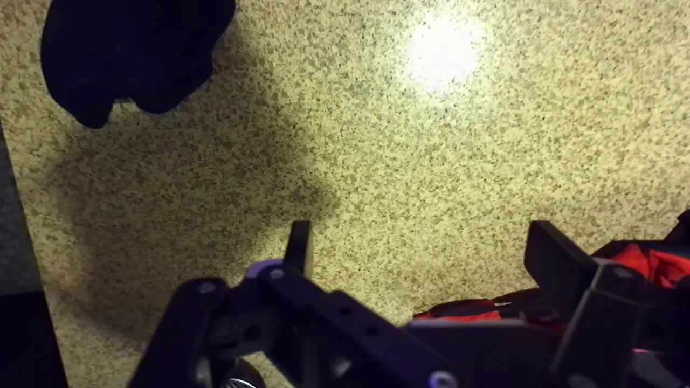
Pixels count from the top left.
Operator: Looking at this photo, what's the depth of the head sock at pixel <135, 54>?
A. 645 mm
B. 392 mm
Robot: B. 392 mm
Operator: Looking at this photo, what's the depth of the spot at <555, 367>?
A. 303 mm
B. 37 mm
C. 74 mm
D. 150 mm
Robot: C. 74 mm
Operator: Looking at this photo, what's the depth of the spot at <133, 83>?
A. 407 mm
B. 283 mm
Robot: A. 407 mm
Operator: Looking at this photo, what's the depth of the spot at <254, 288>?
A. 113 mm
B. 230 mm
C. 469 mm
Robot: A. 113 mm
Operator: Looking at this photo, what's the depth of the spot at <124, 279>?
A. 332 mm
B. 219 mm
C. 504 mm
D. 144 mm
Robot: C. 504 mm
Operator: Looking at this photo, what's the depth of the spot at <323, 193>?
A. 480 mm
B. 273 mm
C. 844 mm
Robot: A. 480 mm
